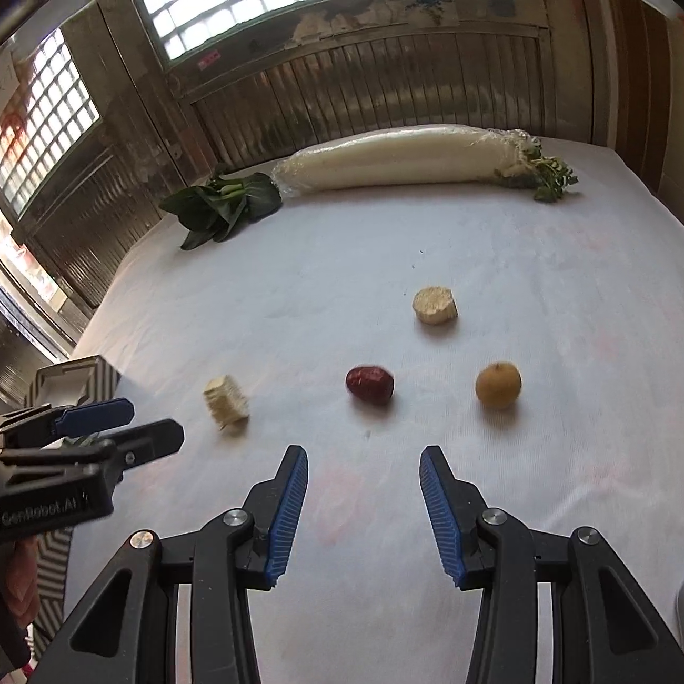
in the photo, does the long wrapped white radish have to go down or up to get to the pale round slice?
down
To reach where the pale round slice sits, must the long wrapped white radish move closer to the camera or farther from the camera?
closer
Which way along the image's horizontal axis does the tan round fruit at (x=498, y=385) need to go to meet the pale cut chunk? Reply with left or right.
left
